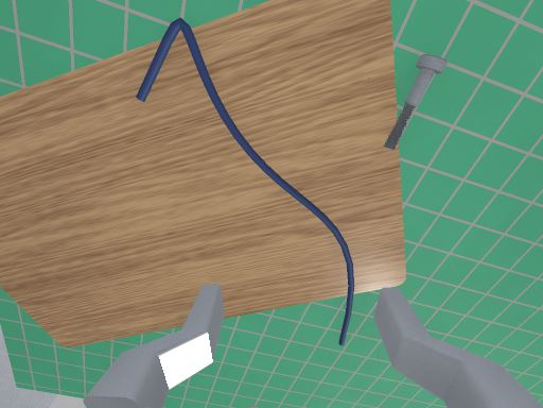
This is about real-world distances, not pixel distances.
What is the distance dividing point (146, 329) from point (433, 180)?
308 millimetres

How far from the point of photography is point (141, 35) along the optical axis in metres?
0.15

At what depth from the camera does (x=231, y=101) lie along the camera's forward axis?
0.554 ft

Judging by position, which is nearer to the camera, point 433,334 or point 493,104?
point 493,104

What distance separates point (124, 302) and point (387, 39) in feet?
1.01

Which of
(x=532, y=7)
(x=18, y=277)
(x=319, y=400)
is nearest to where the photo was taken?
(x=532, y=7)

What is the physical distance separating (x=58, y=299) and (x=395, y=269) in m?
0.33

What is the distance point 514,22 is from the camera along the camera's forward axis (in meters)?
0.15

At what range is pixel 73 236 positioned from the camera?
0.22 metres

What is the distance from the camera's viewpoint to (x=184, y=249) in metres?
0.23

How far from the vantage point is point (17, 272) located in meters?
0.24

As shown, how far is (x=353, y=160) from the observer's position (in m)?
0.19

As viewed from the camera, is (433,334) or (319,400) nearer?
(433,334)

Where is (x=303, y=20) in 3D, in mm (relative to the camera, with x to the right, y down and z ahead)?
(19, -106, 148)

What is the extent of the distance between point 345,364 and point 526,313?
0.629 feet

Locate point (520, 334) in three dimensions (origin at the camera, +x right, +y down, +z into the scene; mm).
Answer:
(263, 138, 272)

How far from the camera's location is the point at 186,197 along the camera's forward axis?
0.660ft

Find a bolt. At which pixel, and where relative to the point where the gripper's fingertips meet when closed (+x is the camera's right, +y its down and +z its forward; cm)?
[416, 94], offset (7.3, -11.7, 2.3)
